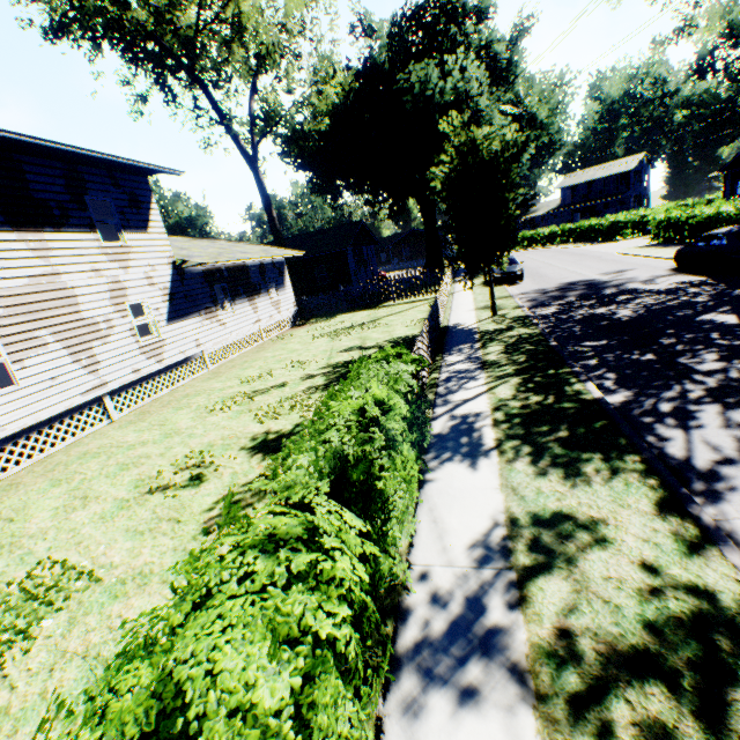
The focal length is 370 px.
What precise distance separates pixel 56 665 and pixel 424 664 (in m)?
4.00

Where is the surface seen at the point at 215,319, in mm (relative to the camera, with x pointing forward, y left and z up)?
(17438, 7275, 2370)

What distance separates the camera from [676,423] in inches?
235

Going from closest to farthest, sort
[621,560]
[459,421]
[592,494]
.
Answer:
[621,560], [592,494], [459,421]

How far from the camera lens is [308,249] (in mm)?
31297

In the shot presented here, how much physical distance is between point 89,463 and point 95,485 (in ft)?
5.40

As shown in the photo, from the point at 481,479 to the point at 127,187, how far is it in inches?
618

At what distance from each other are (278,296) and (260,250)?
2905 mm

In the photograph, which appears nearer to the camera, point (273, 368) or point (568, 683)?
point (568, 683)

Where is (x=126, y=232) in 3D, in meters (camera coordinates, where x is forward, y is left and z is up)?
(13.34, 8.77, 4.94)

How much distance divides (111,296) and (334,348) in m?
8.20

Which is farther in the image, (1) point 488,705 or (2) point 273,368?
(2) point 273,368

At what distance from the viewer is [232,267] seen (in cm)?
1917

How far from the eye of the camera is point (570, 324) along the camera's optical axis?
12.6 meters

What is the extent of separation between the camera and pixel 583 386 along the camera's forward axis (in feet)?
25.1

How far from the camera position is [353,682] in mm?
2729

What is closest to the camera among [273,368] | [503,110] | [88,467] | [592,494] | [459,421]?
[592,494]

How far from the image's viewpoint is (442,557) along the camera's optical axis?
4.22 meters

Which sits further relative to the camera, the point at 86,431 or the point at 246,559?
the point at 86,431

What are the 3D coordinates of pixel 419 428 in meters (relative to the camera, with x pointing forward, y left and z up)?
(5.95, -0.79, -0.94)

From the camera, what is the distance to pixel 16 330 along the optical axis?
980cm

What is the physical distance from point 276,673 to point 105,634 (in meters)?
4.06

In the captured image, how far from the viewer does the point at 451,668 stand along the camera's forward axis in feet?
10.2
